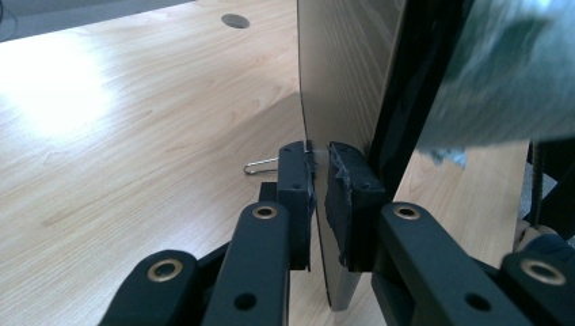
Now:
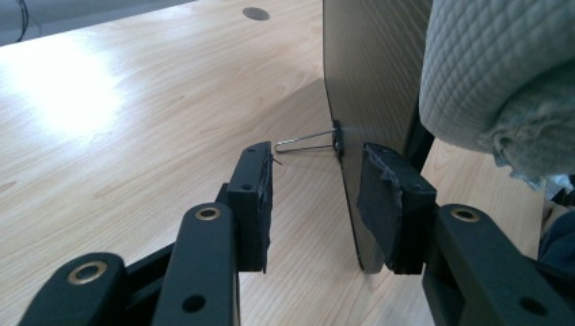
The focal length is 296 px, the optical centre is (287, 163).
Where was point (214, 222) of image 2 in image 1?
on the gripper
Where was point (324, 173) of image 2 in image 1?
hidden
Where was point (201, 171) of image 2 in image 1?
[163, 195]
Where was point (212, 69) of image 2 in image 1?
[184, 82]
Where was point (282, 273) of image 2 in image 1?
hidden
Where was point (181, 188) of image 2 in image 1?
[140, 214]
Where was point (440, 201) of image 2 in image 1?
hidden
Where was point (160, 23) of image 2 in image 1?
[132, 30]
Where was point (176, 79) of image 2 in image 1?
[145, 92]
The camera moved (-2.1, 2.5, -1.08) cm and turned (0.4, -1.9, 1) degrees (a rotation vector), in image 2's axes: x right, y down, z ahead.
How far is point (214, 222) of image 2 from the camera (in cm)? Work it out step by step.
Same point in image 1: it moves with the camera, so can't triangulate
Depth: about 7.0 cm
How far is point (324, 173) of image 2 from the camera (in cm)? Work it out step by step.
Same point in image 1: hidden, so can't triangulate
Depth: about 31.9 cm
